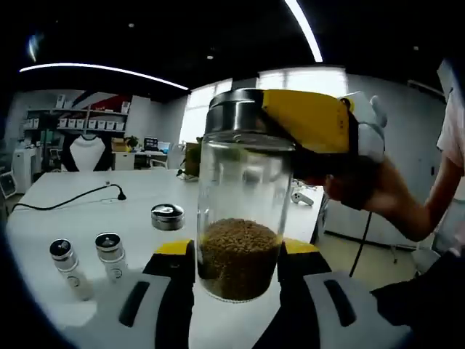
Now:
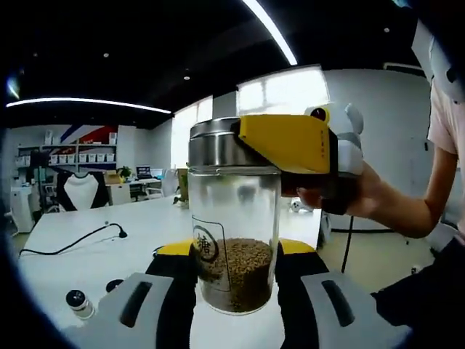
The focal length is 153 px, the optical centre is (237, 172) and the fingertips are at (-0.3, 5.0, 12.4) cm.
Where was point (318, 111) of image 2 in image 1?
[344, 101]
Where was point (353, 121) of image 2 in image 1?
[378, 113]
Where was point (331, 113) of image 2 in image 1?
[356, 104]
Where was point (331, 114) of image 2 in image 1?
[356, 104]
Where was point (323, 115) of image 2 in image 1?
[348, 104]
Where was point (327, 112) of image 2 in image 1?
[352, 102]
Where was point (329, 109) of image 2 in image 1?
[354, 100]
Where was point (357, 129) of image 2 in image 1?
[380, 122]
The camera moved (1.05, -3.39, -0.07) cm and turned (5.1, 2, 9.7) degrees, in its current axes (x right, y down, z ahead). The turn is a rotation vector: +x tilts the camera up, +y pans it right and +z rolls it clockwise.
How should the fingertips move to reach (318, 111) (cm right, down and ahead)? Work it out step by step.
Match in image 1: (344, 101)
Lens distortion: too large to triangulate
Depth by eye ≈ 14.5 cm
Right of the camera ≈ 9.2 cm
Down from the camera ≈ -6.9 cm
From the fingertips = (right, down, depth) − fingertips = (9.2, -6.9, 14.5) − (-0.3, 5.0, 12.4) = (9.5, -11.9, 2.1) cm
Between the fingers? no
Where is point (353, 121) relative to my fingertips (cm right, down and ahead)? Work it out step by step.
Match in image 1: (378, 113)
Lens distortion: too large to triangulate
Depth by eye ≈ 13.0 cm
Right of the camera ≈ 13.4 cm
Down from the camera ≈ -6.0 cm
From the fingertips = (right, down, depth) − fingertips = (13.4, -6.0, 13.0) − (-0.3, 5.0, 12.4) = (13.7, -11.0, 0.6) cm
Between the fingers? no
